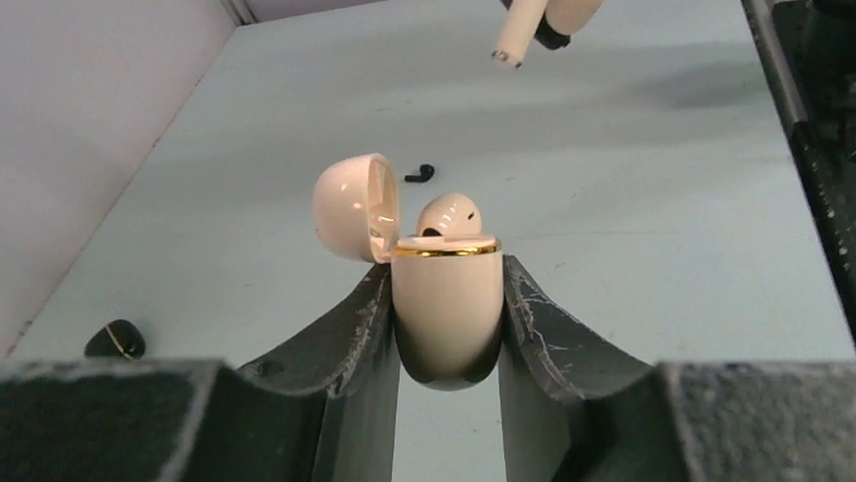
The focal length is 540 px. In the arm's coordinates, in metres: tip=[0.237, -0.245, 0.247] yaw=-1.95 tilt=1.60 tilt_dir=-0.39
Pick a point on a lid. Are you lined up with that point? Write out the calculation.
Lid: pixel (354, 197)
Going straight down, the gripper lands at: (454, 268)
Gap right in the picture ≈ -0.004 m
Gap up in the picture ≈ -0.016 m (measured in the arm's xy plane; from this camera angle, the point appears above the landing spot)
Picture right, in the arm's axes = (cos(yaw), sin(yaw)) = (cos(-1.95), sin(-1.95)) = (-0.370, -0.929)
Picture up, in the arm's axes = (-sin(yaw), cos(yaw)) = (0.929, -0.370)
Move = gap right · picture right + gap up · picture up = -0.004 · (-0.370, -0.929) + (-0.016) · (0.929, -0.370) = (-0.013, 0.010) m
New position = tip + move = (0.237, -0.245) + (-0.013, 0.010) = (0.224, -0.235) m
Length of the move = √((-0.013)² + 0.010²) = 0.016 m
Lined up (within 0.02 m)? 0.016 < 0.02, so yes
